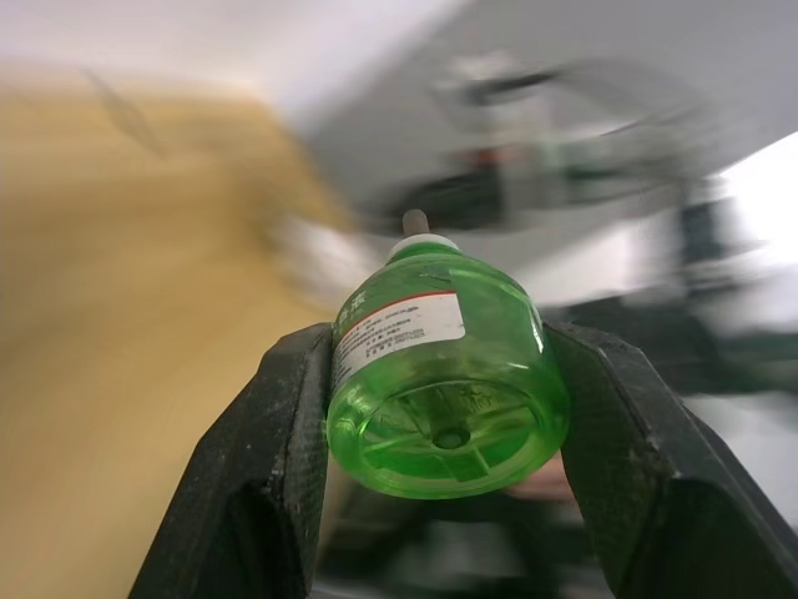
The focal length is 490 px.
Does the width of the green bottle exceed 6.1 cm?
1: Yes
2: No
2
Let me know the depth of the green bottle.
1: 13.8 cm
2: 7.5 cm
2
